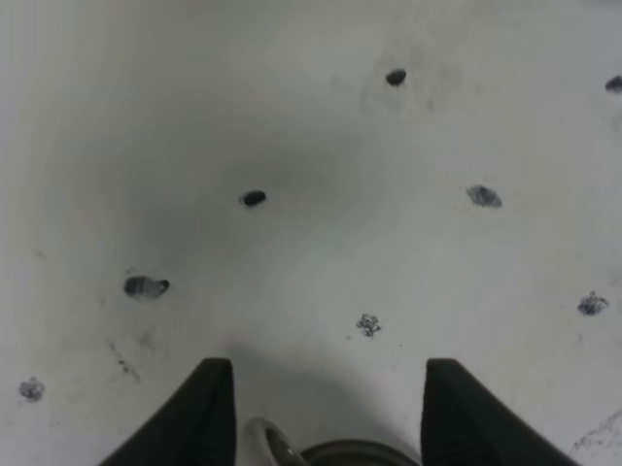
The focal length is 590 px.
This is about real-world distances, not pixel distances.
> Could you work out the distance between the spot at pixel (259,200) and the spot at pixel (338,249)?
Approximately 46 mm
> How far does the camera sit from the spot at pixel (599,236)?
Approximately 278 mm
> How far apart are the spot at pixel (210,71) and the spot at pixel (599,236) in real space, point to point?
Approximately 203 mm
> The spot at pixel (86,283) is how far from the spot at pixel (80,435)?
Approximately 69 mm
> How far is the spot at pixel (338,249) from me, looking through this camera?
Approximately 280 mm
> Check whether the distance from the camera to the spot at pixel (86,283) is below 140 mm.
Nope
